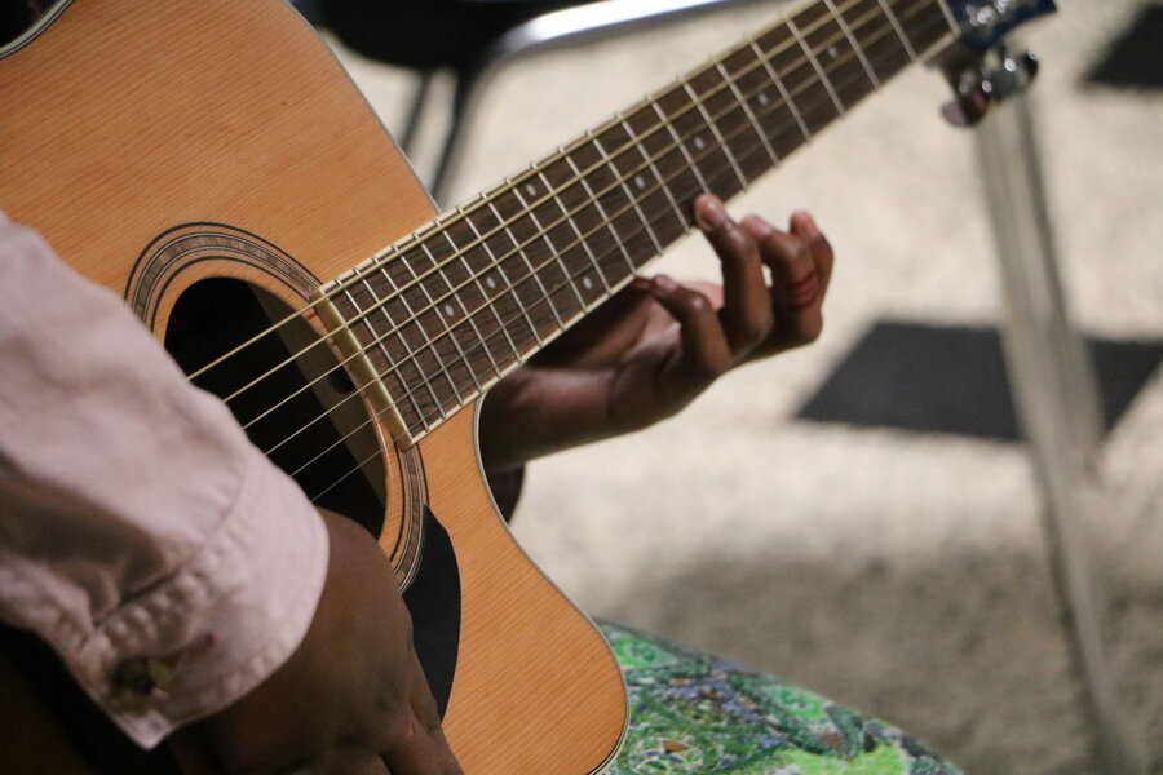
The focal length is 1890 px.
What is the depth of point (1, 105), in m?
0.56
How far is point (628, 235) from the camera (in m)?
0.68
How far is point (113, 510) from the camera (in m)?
0.49
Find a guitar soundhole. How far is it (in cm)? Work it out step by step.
Location: (282, 394)
Edge pixels: (191, 286), (383, 526)
Span in pixels = √((383 - 191)² + (526 - 286)²) = 307 px
Actual span ≈ 9.6 cm
Depth = focal length × actual span / span in pixels = 1890 × 9.6 / 307 = 59.1 cm
